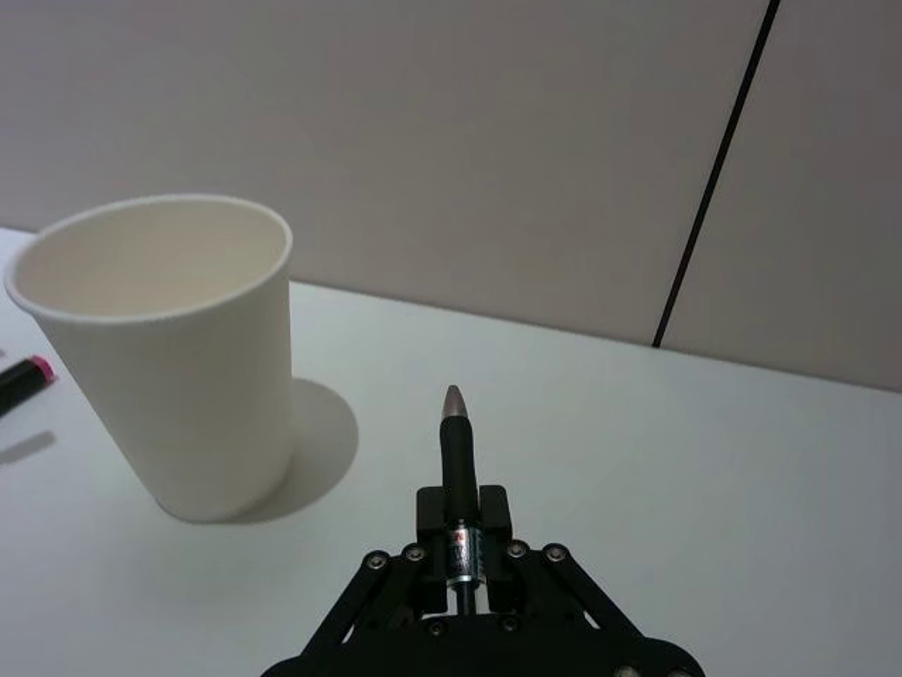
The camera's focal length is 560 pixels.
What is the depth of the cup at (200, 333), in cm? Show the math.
Actual size ≈ 12.7 cm
Edges: (110, 205), (289, 460)
Size in pixels = √((289 − 110)² + (460 − 205)²) = 312 px
Depth = focal length × actual size / size in pixels = 560 × 12.7 / 312 = 22.8 cm
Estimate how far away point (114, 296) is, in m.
0.212
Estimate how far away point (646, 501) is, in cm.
26.5
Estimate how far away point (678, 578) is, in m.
0.237
